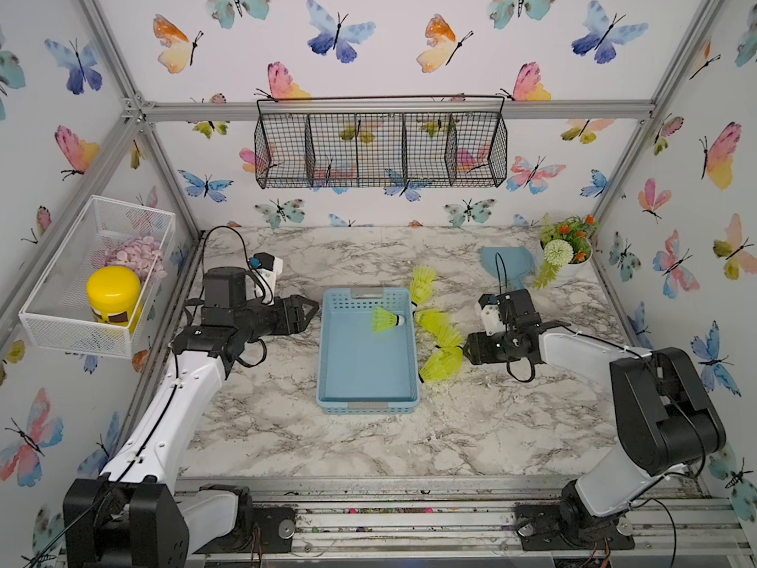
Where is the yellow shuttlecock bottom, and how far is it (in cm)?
(382, 318), 99.7 cm
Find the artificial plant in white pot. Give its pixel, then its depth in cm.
(566, 245), 98.8 cm
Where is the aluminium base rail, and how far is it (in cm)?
(439, 516), 77.4 cm
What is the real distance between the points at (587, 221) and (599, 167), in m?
0.20
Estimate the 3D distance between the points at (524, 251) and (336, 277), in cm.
54.4
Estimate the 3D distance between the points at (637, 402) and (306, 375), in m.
0.66
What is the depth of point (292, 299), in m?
0.73
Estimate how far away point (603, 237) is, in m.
1.22
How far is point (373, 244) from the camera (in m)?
1.22
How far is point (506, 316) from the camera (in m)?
0.79
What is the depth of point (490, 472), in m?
0.82
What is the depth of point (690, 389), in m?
0.49
